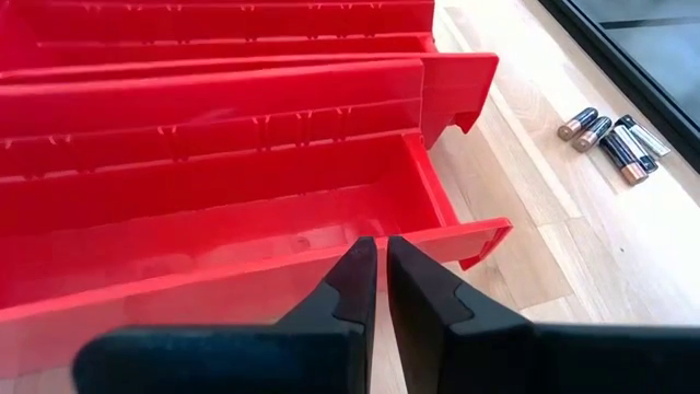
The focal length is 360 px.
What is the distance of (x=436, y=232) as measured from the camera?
0.446ft

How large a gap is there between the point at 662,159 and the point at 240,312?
39.2 centimetres

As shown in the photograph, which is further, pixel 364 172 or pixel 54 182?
pixel 364 172

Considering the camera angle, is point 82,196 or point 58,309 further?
point 82,196

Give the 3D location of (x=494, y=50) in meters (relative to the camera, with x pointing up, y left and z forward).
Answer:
(0.157, -0.160, 0.389)

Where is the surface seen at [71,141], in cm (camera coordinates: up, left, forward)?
(2.5, 13.2, 16.9)

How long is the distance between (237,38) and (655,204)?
0.362 meters

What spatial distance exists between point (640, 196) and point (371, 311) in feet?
1.099

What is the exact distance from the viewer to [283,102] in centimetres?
18.5

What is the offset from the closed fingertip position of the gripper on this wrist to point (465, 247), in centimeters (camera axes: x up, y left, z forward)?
(-0.4, -3.8, 4.1)

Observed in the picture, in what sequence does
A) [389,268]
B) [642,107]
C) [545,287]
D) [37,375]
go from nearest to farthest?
[389,268]
[37,375]
[545,287]
[642,107]

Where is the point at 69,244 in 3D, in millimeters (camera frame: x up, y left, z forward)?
(-30, 168, 212)

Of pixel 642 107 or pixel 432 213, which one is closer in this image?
pixel 432 213

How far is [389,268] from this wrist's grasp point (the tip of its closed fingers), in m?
0.009

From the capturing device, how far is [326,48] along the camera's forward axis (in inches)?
11.02

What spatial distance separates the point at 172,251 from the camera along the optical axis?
0.220 m

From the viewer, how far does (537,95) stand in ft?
1.167

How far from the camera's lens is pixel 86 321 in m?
0.114

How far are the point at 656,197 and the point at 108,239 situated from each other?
1.382 feet

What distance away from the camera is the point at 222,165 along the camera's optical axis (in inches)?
8.16

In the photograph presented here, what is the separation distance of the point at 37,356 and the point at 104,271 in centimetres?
9.1

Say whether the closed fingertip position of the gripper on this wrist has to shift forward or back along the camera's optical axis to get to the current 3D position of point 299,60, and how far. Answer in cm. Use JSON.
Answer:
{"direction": "forward", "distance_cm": 6.9}

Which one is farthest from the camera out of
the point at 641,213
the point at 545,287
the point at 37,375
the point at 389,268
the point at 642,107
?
the point at 642,107

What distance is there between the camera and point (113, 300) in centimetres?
10.9

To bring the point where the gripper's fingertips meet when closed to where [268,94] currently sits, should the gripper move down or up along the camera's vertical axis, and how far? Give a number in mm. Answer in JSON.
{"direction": "up", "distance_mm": 68}

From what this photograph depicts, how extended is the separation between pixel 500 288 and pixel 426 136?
0.118 meters

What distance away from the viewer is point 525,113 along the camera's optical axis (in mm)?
339
